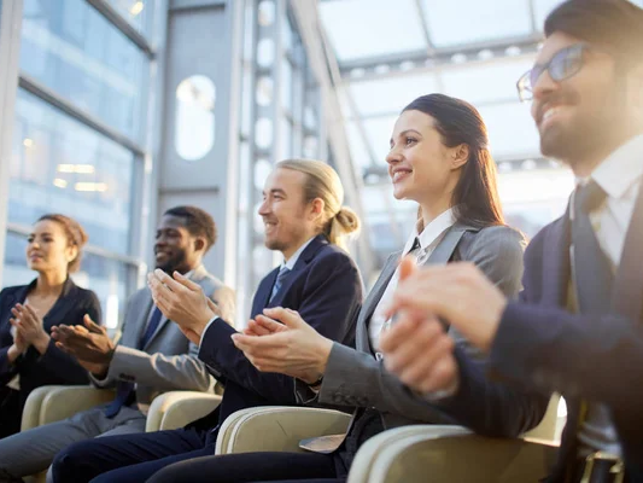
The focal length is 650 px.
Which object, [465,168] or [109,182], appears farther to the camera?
[109,182]

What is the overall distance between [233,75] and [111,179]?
57.8 inches

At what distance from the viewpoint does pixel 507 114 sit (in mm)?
8667

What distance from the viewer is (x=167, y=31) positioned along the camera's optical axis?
19.9 ft

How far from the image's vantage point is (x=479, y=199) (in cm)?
182

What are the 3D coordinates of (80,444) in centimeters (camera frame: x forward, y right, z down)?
(216, -80, 67)

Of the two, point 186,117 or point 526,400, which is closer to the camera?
point 526,400

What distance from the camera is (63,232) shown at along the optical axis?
3.50 m

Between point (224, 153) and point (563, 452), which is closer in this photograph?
point (563, 452)

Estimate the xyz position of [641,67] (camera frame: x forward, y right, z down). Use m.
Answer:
(1.09, 0.54, -0.30)

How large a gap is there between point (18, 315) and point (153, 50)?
366 cm

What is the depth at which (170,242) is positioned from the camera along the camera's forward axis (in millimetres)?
3171

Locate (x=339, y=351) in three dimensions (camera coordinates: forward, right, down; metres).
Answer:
(1.45, 0.04, 0.25)

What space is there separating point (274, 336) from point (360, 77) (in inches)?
311

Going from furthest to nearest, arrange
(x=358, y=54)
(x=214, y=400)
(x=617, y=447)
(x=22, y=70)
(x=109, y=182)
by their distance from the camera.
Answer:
(x=358, y=54), (x=109, y=182), (x=22, y=70), (x=214, y=400), (x=617, y=447)

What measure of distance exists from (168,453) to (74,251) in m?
1.75

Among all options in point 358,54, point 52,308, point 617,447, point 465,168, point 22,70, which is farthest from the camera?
point 358,54

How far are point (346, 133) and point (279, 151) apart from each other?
2.93 meters

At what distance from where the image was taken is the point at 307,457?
5.37 ft

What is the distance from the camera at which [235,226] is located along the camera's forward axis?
235 inches

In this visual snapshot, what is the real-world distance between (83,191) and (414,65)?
5.15 metres

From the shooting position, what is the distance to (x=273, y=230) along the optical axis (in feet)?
8.17

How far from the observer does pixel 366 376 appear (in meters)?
1.44
